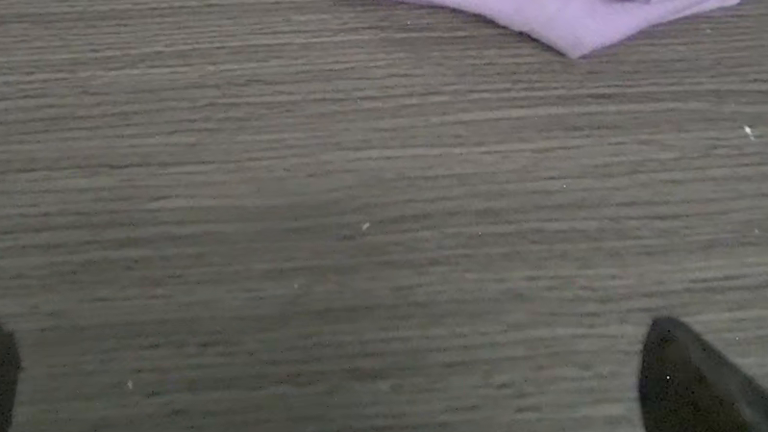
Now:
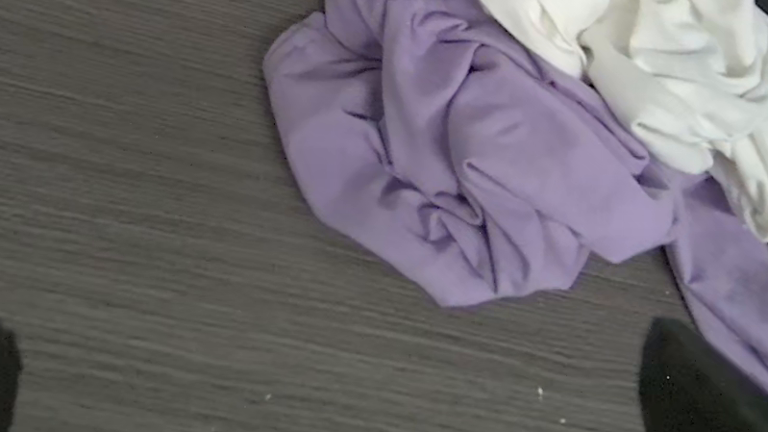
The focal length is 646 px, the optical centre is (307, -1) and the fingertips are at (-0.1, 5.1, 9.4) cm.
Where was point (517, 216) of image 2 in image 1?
out of view
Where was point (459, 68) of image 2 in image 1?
out of view
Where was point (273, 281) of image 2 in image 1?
[335, 89]
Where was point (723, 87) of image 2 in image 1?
out of view
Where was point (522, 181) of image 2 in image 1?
out of view
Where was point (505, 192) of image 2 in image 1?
out of view
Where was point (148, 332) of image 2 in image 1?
[175, 187]
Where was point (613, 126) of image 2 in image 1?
out of view
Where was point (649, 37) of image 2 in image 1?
out of view
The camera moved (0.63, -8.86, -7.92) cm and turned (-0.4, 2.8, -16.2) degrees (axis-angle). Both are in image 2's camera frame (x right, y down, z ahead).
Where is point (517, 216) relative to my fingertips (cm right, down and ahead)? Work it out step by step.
In image 1: out of view, so can't triangulate
Estimated depth ≈ 26.5 cm
Right of the camera ≈ 8.6 cm
Down from the camera ≈ 8.4 cm
Offset = (right, down, depth) - fingertips = (8.6, 8.4, 26.5) - (-0.1, 5.1, 9.4) = (8.7, 3.3, 17.1) cm
If I closed now, would that point be between the fingertips? no
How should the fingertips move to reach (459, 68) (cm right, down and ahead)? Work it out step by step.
In image 1: out of view, so can't triangulate
Estimated depth ≈ 28.7 cm
Right of the camera ≈ 6.8 cm
Down from the camera ≈ 2.9 cm
Offset = (right, down, depth) - fingertips = (6.8, 2.9, 28.7) - (-0.1, 5.1, 9.4) = (6.9, -2.2, 19.3) cm
If I closed now, would that point be between the fingertips? no
